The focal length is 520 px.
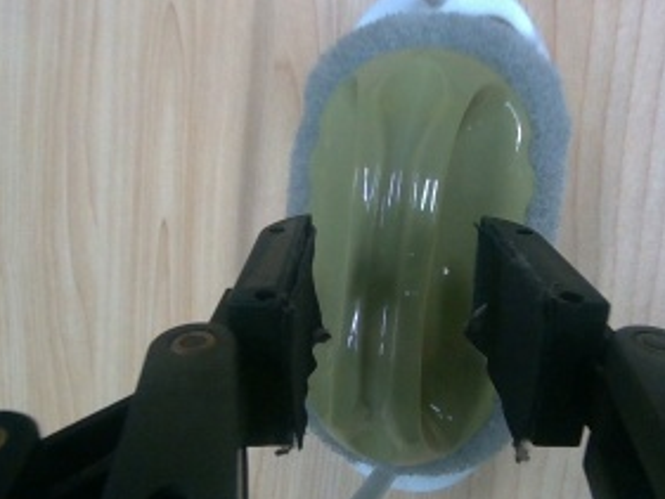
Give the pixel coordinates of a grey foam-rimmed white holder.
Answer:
(313, 114)

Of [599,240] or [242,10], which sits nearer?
[599,240]

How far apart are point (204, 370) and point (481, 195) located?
0.076 metres

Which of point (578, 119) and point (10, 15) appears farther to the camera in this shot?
point (10, 15)

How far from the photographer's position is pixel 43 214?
28.4 cm

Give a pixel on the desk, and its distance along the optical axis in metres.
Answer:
(107, 138), 0.257 metres

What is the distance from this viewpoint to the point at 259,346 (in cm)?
7.7

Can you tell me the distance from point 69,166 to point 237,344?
0.238m

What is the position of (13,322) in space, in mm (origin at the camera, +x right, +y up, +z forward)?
(-188, -43, 308)

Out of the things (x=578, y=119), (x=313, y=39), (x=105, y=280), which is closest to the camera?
(x=578, y=119)

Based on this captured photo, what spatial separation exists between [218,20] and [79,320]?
0.175 m

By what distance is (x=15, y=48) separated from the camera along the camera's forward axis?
279 mm

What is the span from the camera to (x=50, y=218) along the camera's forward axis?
282 millimetres

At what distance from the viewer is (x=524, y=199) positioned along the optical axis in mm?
125

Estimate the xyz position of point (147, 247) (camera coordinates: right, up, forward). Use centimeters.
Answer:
(-9.0, 0.1, 25.3)

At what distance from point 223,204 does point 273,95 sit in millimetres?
53

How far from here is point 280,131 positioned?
21.3 centimetres

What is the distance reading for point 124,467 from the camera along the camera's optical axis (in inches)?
2.08

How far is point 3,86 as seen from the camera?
0.287 m
